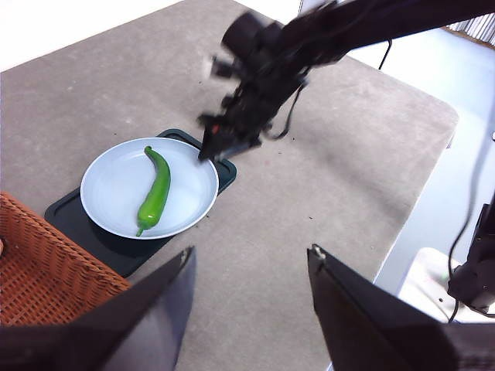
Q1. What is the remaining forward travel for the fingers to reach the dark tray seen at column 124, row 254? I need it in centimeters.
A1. 31.4 cm.

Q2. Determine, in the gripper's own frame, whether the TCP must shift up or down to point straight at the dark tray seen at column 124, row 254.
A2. Down.

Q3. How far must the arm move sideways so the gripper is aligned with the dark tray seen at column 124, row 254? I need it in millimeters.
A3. Left 177 mm.

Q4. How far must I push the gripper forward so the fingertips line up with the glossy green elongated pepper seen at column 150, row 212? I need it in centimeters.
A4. 35.4 cm.

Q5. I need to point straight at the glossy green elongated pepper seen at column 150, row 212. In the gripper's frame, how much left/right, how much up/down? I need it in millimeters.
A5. Left 148 mm, down 141 mm.

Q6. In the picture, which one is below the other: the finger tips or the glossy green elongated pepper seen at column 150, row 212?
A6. The finger tips.

